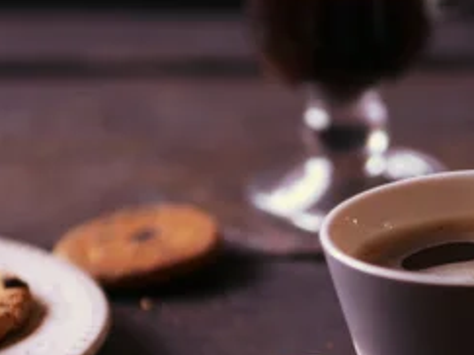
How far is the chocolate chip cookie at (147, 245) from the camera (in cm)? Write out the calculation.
Endpoints: (55, 255), (216, 218)
True size ≈ 5.5 cm
Size in pixels = √((216 − 55)² + (255 − 218)²) = 165 px
Focal length ≈ 2400 px
Distance from the camera = focal length × true size / size in pixels = 2400 × 5.5 / 165 = 80.0 cm
